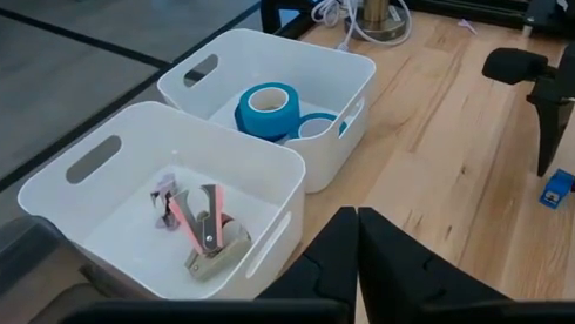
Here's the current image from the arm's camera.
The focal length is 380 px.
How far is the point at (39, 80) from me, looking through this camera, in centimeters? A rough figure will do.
The camera sees the point at (39, 80) at a depth of 226 centimeters.
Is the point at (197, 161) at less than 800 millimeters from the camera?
yes
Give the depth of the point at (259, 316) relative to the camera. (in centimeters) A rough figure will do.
The camera is separated from the point at (259, 316) by 4 centimeters.
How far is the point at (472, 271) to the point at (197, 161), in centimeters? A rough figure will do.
The distance of the point at (472, 271) from the point at (197, 161) is about 27 centimeters.
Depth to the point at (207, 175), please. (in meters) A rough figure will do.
Seen from the camera, the point at (207, 175) lies at a depth of 0.40 meters.
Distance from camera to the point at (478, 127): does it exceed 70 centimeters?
no
